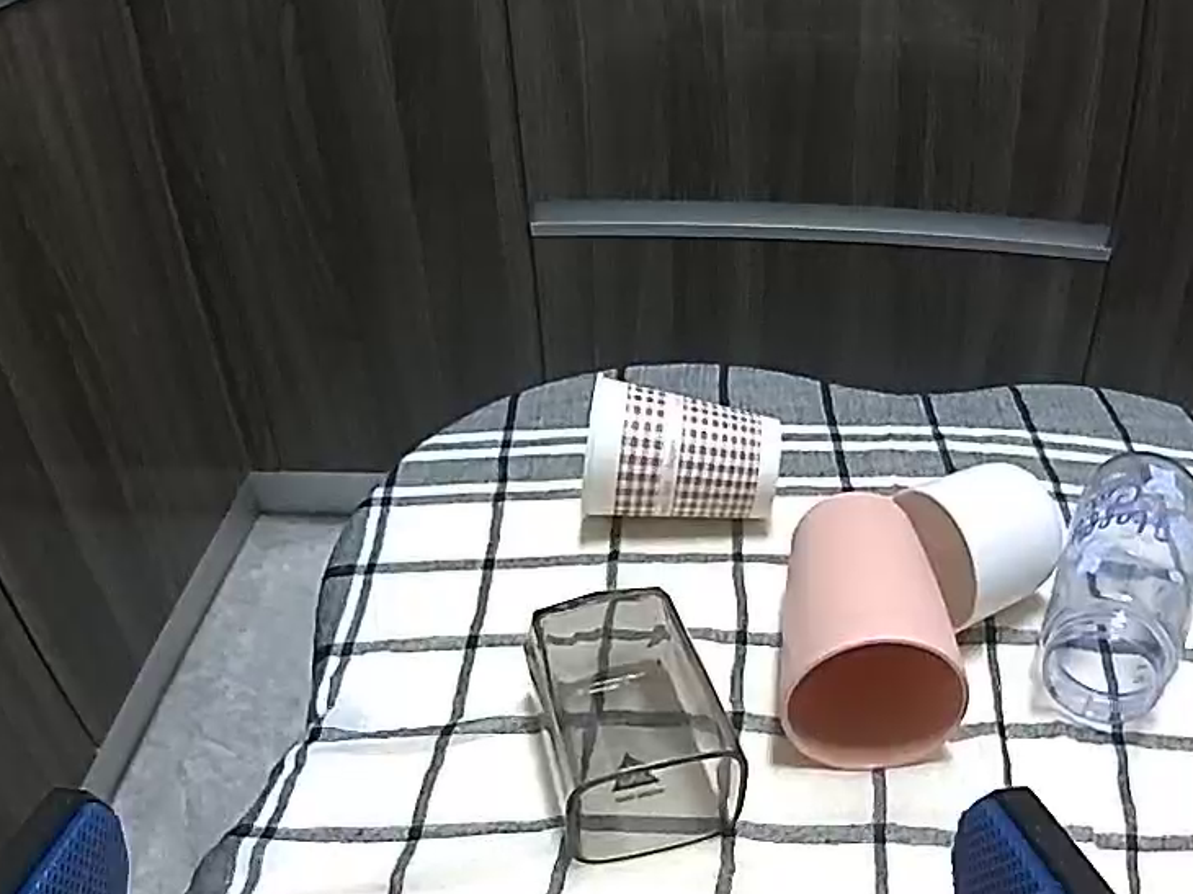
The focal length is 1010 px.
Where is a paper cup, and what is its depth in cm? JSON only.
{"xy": [664, 455], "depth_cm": 47.9}
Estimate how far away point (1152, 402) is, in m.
0.561
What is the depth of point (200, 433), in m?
1.120
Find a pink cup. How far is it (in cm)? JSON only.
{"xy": [873, 683], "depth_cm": 39.6}
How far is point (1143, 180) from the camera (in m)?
0.825
